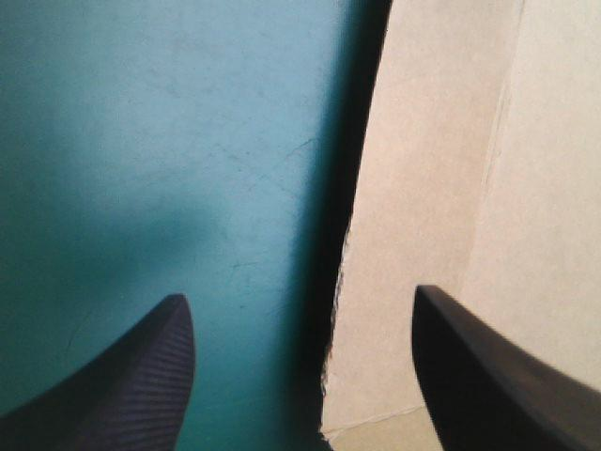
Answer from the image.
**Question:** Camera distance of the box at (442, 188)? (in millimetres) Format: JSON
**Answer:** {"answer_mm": 247}

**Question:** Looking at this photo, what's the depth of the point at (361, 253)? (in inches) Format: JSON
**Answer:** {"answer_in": 8.8}

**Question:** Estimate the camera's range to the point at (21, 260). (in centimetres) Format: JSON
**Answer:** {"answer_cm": 16.5}

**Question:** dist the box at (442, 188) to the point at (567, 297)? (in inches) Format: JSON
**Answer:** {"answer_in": 5.5}

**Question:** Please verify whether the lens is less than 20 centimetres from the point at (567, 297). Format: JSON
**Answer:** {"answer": false}

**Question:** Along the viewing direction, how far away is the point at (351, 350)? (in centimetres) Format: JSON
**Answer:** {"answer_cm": 22.4}

